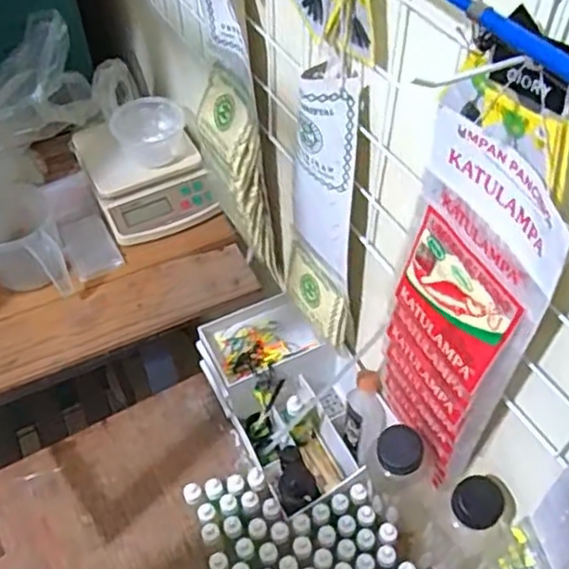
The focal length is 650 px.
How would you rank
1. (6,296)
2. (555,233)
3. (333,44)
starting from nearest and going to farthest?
(555,233), (333,44), (6,296)

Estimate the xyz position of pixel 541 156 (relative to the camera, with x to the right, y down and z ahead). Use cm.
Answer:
(13.5, -6.7, 33.8)

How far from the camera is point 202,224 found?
0.862m

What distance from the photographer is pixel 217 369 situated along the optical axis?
734mm

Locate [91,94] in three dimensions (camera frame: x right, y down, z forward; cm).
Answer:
(-27.6, -27.0, 92.7)

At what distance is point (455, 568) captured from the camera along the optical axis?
61.9 cm

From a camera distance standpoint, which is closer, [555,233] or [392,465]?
[555,233]

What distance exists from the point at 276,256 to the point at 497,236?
43.3 centimetres

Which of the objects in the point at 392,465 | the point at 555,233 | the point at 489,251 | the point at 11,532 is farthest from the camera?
the point at 11,532

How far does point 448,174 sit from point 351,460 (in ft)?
1.359

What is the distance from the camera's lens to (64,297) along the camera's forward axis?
81.1cm

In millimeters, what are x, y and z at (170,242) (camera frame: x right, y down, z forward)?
(-149, -55, 855)

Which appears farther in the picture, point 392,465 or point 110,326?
point 110,326

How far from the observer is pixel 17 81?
2.754 ft

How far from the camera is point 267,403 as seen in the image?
758 millimetres

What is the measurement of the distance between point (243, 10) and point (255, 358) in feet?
1.206

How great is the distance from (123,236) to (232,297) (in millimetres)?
164

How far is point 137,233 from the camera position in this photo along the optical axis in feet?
2.776

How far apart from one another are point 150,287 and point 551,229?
0.577 meters

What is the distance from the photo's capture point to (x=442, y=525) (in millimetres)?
602

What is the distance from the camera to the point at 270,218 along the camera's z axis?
75.1 centimetres

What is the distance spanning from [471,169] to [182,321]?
0.484 metres
